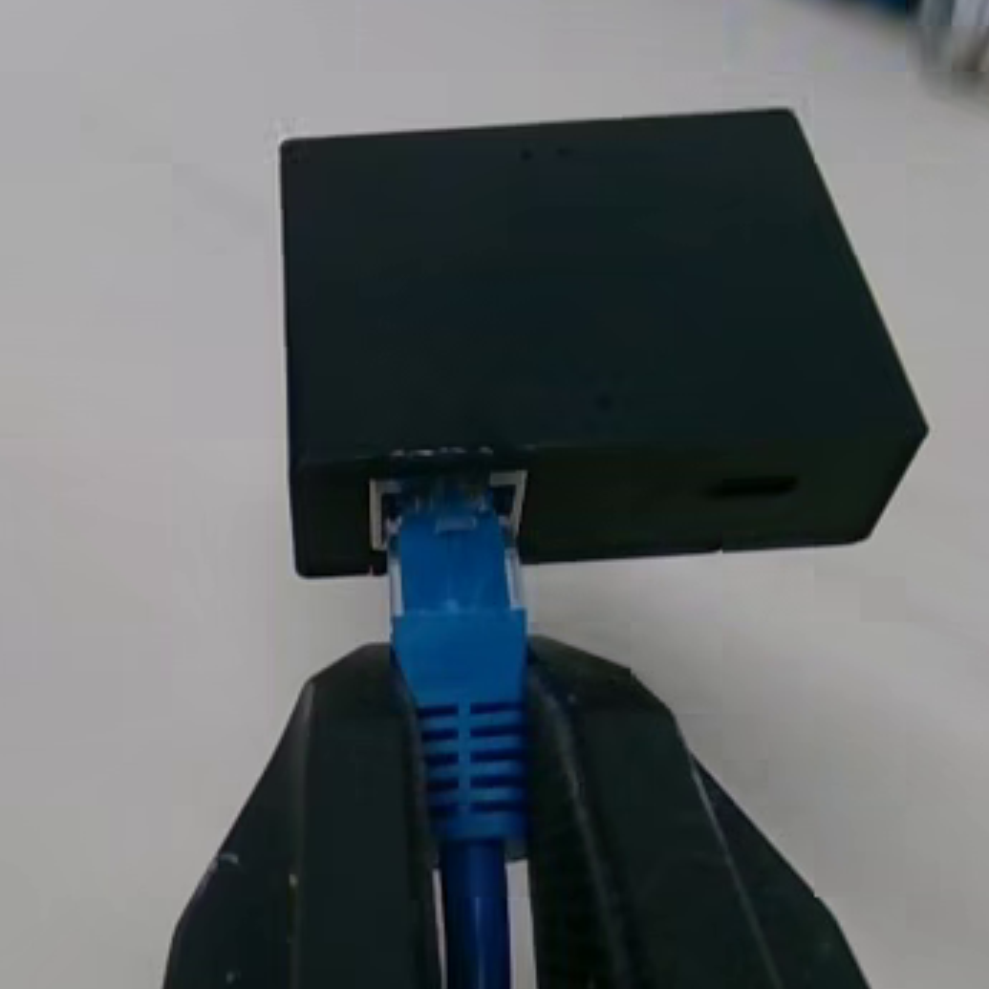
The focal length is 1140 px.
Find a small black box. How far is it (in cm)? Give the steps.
Location: (614, 311)
Opposite edges: (288, 359), (880, 322)
Size in pixels = sqrt((880 - 288)^2 + (359 - 322)^2) = 593 px
Physical size ≈ 5.4 cm
Distance from the camera = focal length * physical size / size in pixels = 1140 * 5.4 / 593 = 10.4 cm
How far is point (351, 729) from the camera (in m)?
0.08
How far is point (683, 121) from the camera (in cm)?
11.7
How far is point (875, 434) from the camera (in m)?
0.10
